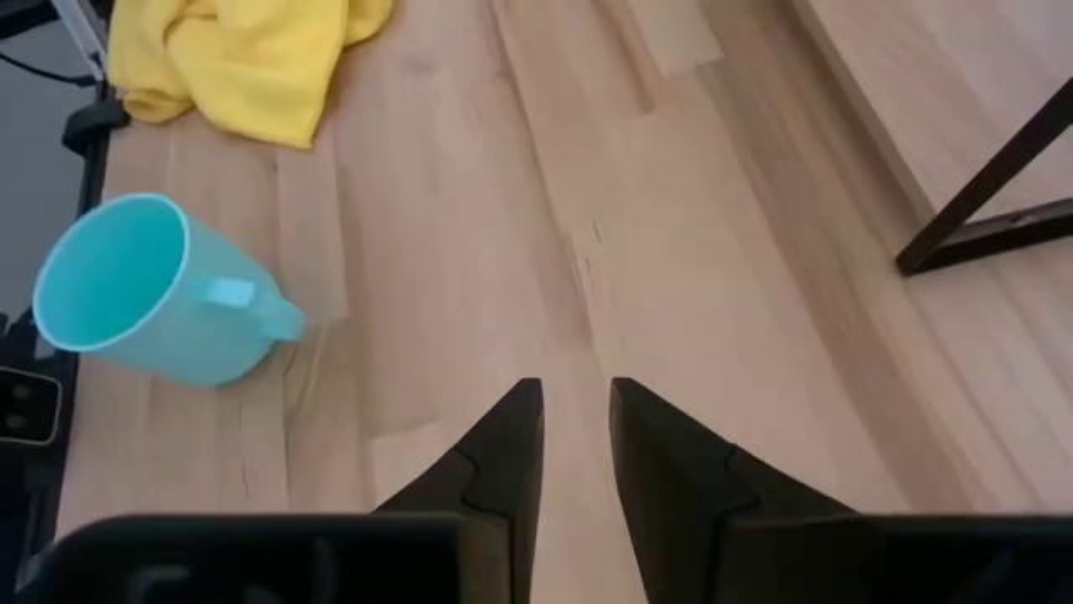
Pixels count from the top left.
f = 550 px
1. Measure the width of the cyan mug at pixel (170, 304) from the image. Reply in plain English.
Maybe 3.0 inches.
